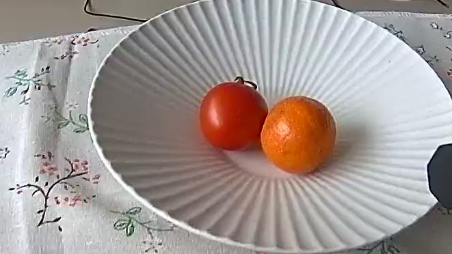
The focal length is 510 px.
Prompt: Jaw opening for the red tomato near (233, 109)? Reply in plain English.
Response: It measures about 35 millimeters.

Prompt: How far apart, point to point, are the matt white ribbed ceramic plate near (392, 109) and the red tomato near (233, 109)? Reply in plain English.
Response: ~100 millimeters

